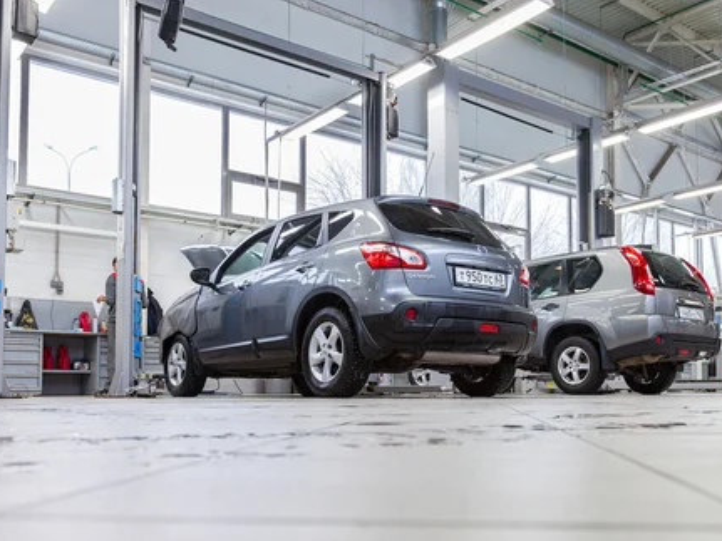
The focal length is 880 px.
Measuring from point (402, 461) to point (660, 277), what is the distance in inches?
261

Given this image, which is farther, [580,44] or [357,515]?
[580,44]

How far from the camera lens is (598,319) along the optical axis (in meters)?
7.73

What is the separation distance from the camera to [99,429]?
92.1 inches

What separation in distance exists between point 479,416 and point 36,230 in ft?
37.2

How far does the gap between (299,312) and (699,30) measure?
53.2 ft

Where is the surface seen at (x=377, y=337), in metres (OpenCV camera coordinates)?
(0.10, 0.41, 5.29)

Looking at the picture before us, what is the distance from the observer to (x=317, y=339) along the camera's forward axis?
18.8 ft

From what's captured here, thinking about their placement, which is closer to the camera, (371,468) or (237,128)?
(371,468)

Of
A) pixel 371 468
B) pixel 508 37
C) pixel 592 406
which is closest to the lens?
pixel 371 468

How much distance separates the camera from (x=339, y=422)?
259cm

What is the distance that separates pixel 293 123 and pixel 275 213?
1.75 meters

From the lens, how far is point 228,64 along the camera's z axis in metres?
15.4

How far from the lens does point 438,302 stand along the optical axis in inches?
209

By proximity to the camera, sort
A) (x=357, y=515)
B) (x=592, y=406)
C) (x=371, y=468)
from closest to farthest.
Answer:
(x=357, y=515) < (x=371, y=468) < (x=592, y=406)

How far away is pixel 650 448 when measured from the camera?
1.72 meters

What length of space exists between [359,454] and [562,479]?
0.49 meters

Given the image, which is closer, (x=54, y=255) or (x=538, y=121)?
(x=54, y=255)

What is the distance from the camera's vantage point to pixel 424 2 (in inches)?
657

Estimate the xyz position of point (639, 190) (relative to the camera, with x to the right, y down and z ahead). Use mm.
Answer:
(6877, -1989, 21459)

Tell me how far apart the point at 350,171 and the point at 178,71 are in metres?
4.15

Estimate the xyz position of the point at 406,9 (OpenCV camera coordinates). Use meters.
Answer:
(0.85, -4.90, 16.41)

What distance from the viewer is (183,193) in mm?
15005
